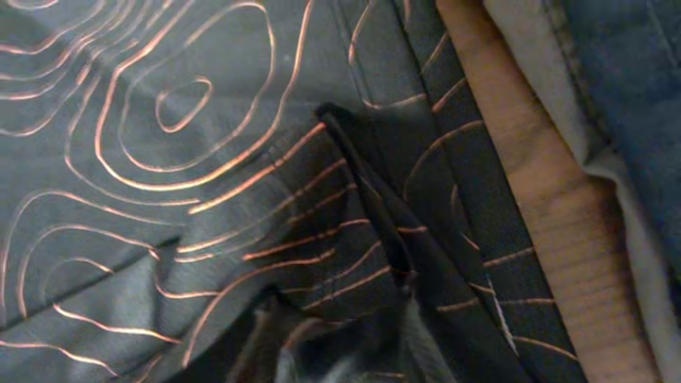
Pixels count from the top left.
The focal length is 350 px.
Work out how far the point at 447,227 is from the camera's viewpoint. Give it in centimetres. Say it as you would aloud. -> ten centimetres
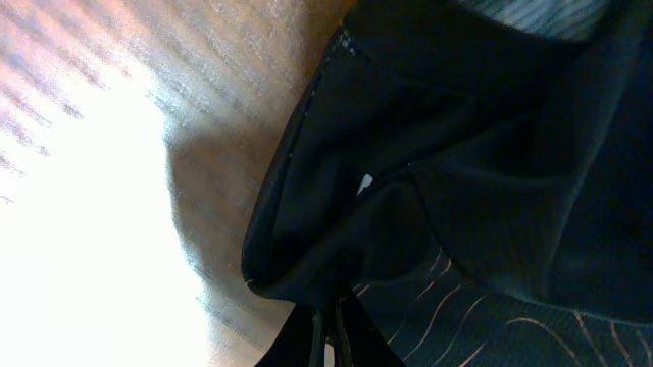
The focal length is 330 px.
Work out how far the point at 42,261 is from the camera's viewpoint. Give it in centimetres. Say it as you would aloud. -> eight centimetres
